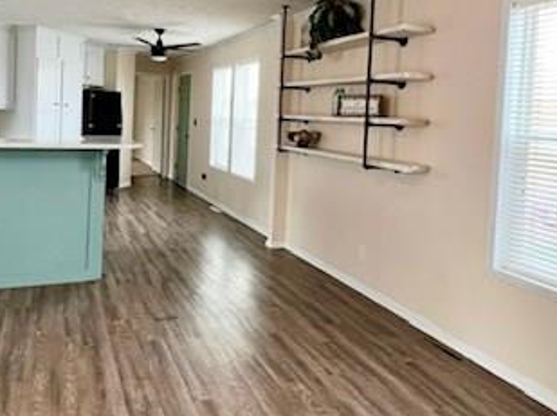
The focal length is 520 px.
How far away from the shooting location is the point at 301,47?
4861 millimetres

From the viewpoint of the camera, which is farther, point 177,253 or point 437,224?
point 177,253

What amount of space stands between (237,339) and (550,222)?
184 centimetres

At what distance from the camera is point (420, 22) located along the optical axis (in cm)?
346

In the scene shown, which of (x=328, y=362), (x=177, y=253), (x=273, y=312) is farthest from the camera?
(x=177, y=253)

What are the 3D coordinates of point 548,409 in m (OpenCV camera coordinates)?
(1.28, 0.94, 2.84)

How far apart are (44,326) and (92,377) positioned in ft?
2.43

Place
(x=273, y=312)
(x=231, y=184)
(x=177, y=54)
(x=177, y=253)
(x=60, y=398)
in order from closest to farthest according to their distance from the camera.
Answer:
(x=60, y=398) < (x=273, y=312) < (x=177, y=253) < (x=231, y=184) < (x=177, y=54)

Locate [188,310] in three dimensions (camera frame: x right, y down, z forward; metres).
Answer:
(-0.64, 0.68, 3.66)

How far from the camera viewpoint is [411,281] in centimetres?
377

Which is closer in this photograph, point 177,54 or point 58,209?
point 58,209

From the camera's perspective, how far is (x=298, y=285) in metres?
4.37

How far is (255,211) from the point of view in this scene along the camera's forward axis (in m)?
6.29

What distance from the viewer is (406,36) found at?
3.57 meters

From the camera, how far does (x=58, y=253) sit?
12.9 ft

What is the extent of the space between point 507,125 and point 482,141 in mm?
184

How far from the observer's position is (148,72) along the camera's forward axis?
32.1 feet

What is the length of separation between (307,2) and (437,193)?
7.06 feet

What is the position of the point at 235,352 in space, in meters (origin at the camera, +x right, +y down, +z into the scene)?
(-0.27, 0.81, 3.12)

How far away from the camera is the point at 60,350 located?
2942 mm

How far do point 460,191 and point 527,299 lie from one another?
0.69m

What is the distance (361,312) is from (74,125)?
460cm

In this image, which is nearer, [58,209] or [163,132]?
[58,209]
